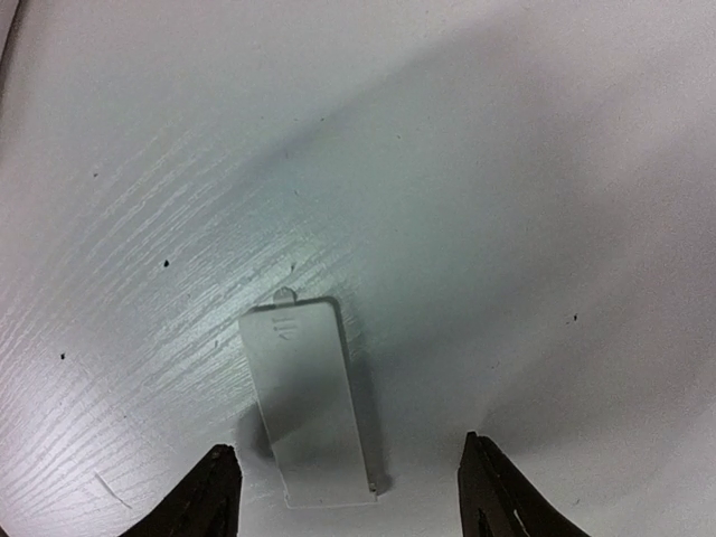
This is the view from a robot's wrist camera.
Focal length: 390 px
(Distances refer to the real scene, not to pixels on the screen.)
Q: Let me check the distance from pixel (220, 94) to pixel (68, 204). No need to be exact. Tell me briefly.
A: Straight-line distance, pixel (220, 94) to pixel (68, 204): 6 cm.
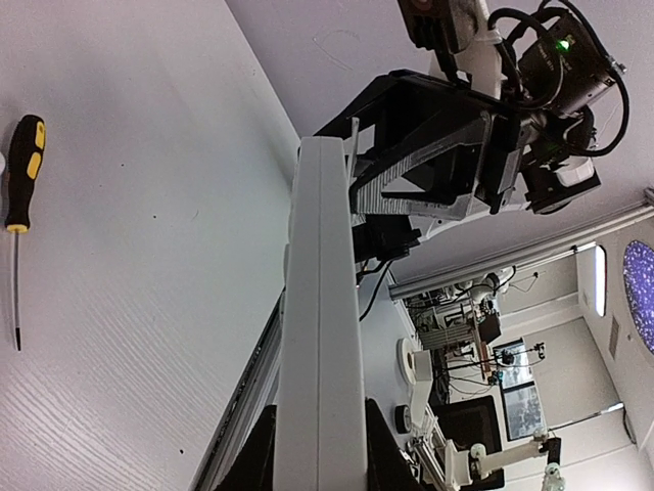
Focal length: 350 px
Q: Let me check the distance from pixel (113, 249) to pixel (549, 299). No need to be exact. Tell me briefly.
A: Straight-line distance, pixel (113, 249) to pixel (549, 299): 620 cm.
